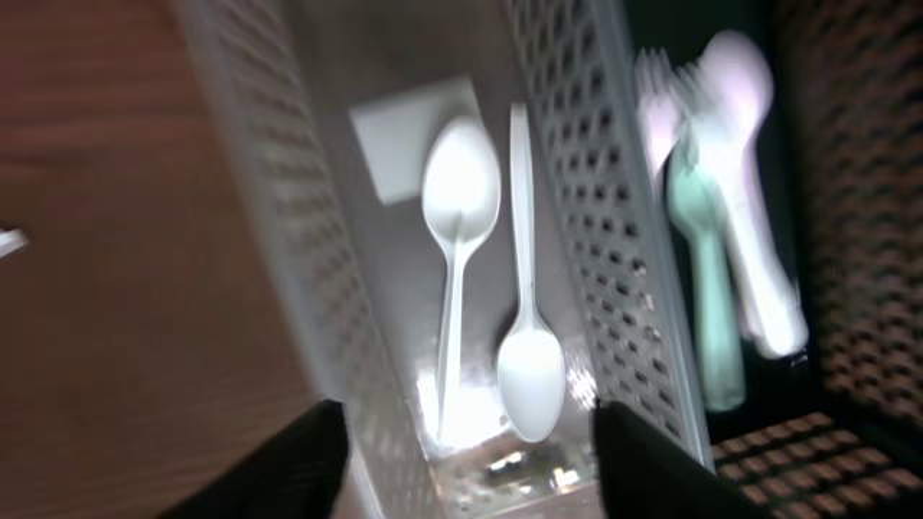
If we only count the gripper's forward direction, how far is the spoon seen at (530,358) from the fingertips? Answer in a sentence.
The approach depth from the fingertips to the spoon seen at (530,358) is about 14 centimetres.
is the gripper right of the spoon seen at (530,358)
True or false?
false
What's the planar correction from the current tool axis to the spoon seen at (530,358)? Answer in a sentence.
Move the gripper 4 centimetres to the right and 9 centimetres down.
